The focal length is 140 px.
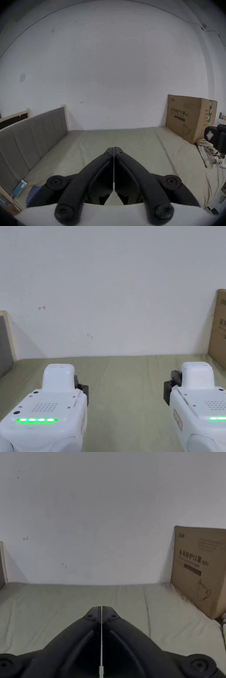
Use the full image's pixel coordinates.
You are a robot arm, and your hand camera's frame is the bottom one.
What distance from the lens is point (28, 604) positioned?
30.25 inches

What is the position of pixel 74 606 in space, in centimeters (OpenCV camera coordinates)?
(-22.7, 25.7, 81.6)

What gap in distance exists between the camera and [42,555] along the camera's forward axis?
1054mm

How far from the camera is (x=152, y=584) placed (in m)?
1.179

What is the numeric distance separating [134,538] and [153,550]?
19.5 cm

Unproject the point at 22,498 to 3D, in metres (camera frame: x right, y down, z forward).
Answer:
(-0.747, -0.542, 0.907)

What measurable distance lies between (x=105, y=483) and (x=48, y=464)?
0.505 meters

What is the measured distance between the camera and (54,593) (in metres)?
0.951

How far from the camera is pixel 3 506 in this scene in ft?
2.958

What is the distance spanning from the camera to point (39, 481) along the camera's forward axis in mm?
888

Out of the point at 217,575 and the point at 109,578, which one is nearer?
the point at 217,575

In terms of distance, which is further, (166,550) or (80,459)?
(166,550)

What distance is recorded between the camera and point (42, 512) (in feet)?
3.159

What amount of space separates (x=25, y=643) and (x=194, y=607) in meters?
0.936

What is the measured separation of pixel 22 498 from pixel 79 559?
71.4 centimetres

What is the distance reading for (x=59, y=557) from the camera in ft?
3.516
